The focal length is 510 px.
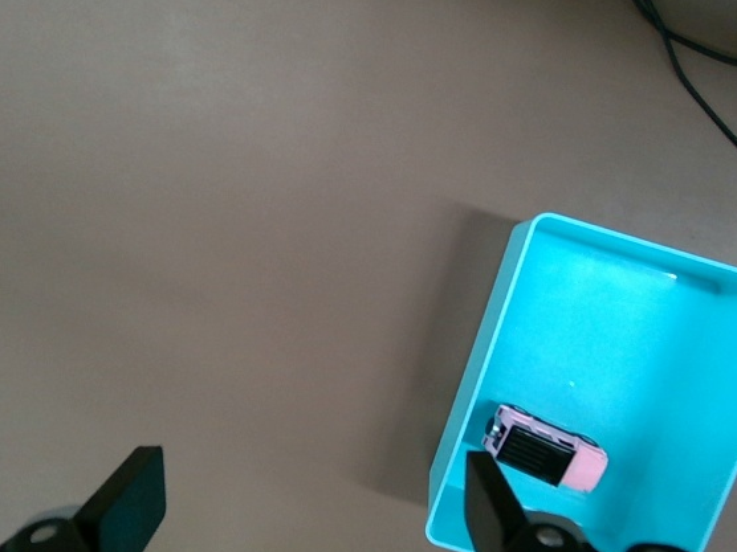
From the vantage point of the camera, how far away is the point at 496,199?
20.99 inches

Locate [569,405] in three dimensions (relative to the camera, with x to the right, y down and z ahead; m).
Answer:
(0.217, 0.141, 0.559)

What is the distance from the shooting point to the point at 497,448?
527 mm

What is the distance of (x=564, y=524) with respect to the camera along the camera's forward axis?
0.570m

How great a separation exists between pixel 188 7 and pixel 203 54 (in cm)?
5.0

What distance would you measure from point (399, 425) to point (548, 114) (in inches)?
14.33

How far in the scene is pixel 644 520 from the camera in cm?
53.8

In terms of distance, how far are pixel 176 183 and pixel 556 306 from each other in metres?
0.425

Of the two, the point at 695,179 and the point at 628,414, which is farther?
the point at 628,414

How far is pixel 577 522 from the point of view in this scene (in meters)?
0.576

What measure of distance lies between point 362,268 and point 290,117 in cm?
17.5

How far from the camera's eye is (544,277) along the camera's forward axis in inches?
21.32

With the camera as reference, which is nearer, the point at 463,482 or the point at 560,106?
the point at 560,106

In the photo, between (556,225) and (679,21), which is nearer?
(556,225)

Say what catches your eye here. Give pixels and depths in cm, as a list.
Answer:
- toy (548, 450): 51.9 cm
- bin (483, 367): 46.3 cm

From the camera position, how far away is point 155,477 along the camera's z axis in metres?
0.142

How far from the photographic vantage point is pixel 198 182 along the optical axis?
54.5cm

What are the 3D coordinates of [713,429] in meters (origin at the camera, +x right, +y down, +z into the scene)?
(0.326, 0.145, 0.490)
